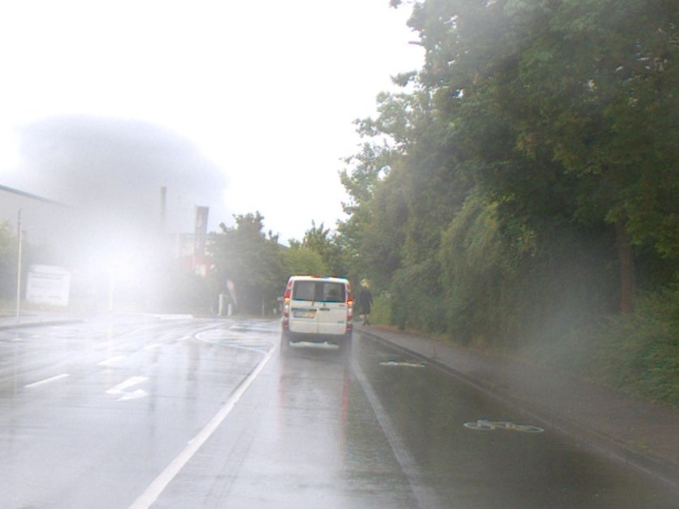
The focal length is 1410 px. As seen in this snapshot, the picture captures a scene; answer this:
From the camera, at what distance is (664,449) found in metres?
14.6

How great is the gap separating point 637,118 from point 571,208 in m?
7.04

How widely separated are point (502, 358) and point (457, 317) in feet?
24.3

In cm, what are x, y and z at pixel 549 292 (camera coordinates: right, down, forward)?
(458, 79, 3112)

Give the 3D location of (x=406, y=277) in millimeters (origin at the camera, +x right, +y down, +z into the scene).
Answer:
(2331, 750, 49426)

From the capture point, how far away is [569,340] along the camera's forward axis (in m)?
30.4

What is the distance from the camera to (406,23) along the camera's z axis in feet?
87.1

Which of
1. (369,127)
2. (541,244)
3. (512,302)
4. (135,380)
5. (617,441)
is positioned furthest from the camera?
(369,127)

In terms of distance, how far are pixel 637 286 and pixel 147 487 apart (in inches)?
758

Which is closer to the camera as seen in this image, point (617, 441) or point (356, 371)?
point (617, 441)

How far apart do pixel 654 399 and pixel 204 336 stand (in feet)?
71.5

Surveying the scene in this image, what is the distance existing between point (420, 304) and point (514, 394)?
86.6 ft

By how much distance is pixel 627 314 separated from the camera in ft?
83.1

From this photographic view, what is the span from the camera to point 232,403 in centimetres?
1905

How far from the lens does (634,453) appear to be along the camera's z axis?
14555mm

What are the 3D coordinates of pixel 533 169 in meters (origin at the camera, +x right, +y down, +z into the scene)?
(3.64, -1.51, 26.74)

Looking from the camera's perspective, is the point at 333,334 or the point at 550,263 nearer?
the point at 550,263

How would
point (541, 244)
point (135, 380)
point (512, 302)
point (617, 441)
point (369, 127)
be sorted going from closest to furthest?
point (617, 441) < point (135, 380) < point (541, 244) < point (512, 302) < point (369, 127)

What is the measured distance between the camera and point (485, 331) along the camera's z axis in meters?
38.2

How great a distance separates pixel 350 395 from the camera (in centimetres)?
3554

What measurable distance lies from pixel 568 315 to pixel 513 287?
11.0ft

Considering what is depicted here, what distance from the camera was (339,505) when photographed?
10202mm
